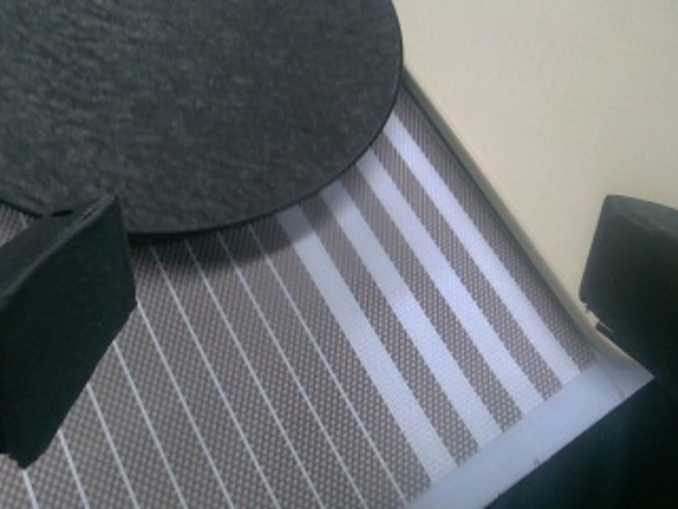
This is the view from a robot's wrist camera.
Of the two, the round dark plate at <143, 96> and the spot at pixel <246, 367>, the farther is the round dark plate at <143, 96>.
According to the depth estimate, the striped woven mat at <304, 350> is 17.5 centimeters from the camera.
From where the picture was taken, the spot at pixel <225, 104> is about 19.8 centimeters away.
